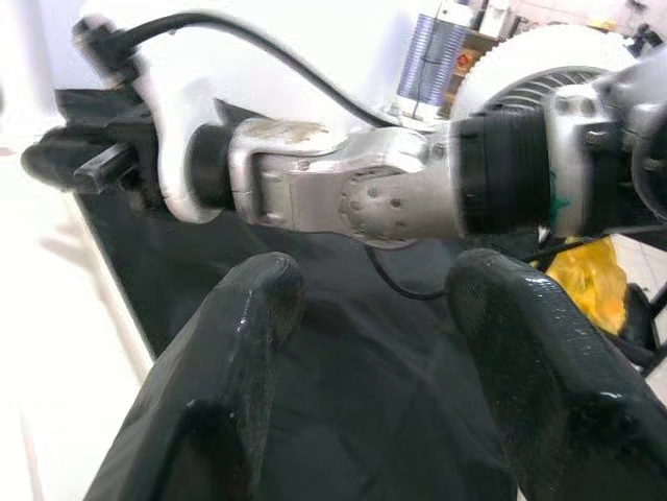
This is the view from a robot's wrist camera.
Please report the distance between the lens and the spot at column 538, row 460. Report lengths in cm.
6.6 cm or so.
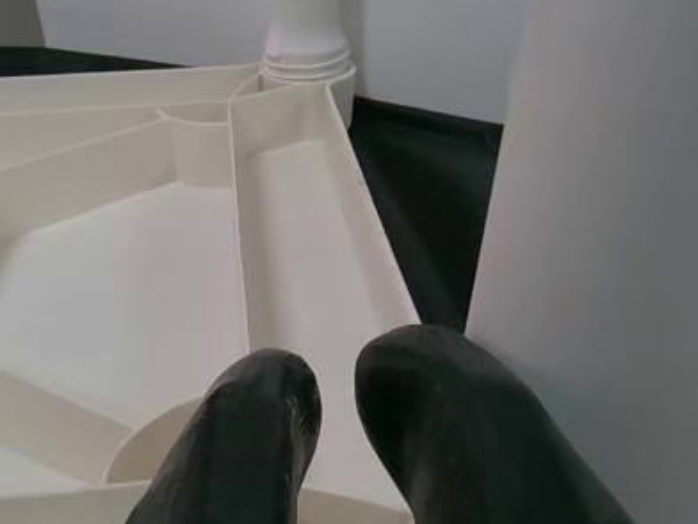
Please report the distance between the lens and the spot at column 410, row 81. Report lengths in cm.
42.6 cm or so.
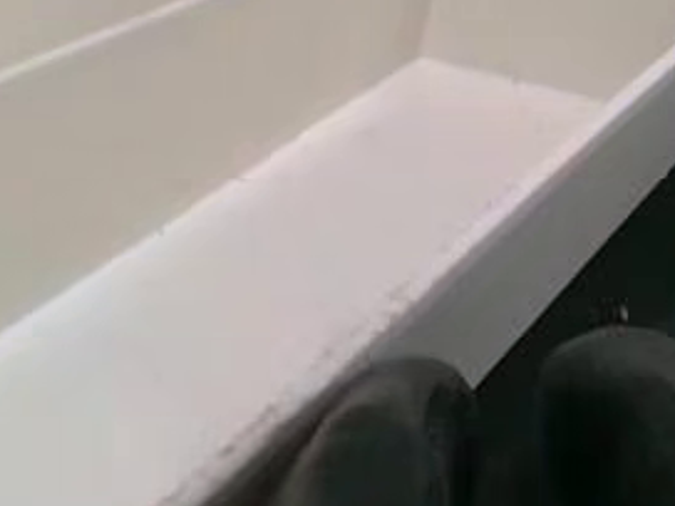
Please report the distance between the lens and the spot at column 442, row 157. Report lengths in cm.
17.6 cm or so.
